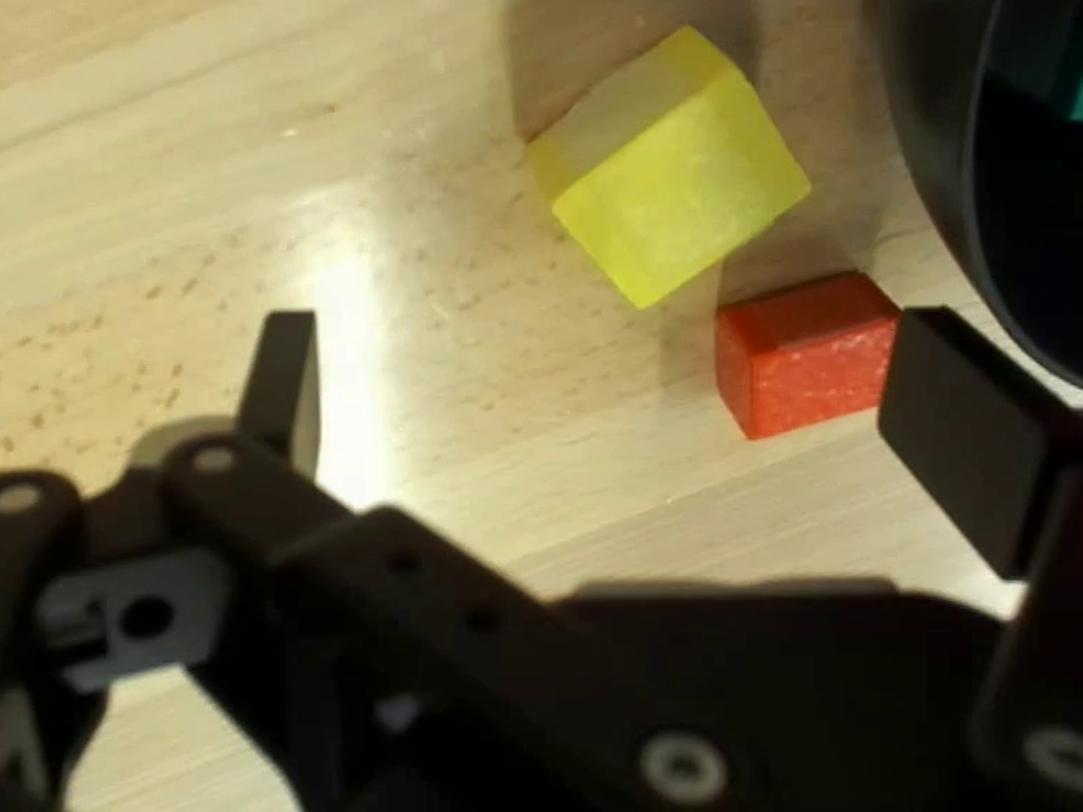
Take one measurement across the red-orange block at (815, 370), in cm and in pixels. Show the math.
Physical size ≈ 3.2 cm
Endpoints: (792, 288), (829, 419)
Apparent size = √((829 - 792)² + (419 - 288)²) = 136 px
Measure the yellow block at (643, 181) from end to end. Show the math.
Physical size ≈ 3.8 cm
Endpoints: (569, 231), (760, 104)
Apparent size = √((760 - 569)² + (231 - 104)²) = 229 px
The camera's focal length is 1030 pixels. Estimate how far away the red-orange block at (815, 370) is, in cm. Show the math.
Depth = focal length · physical size / apparent size = 1030 · 3.2 / 136 = 24.2 cm
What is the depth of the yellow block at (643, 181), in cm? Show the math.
Depth = focal length · physical size / apparent size = 1030 · 3.8 / 229 = 17.1 cm
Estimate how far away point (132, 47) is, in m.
0.182
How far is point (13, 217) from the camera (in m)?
0.196
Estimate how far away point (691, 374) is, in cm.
25.5
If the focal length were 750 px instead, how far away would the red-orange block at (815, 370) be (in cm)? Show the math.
Depth = focal length · physical size / apparent size = 750 · 3.2 / 136 = 17.6 cm
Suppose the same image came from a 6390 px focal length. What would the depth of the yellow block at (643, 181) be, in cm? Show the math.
Depth = focal length · physical size / apparent size = 6390 · 3.8 / 229 = 106.0 cm
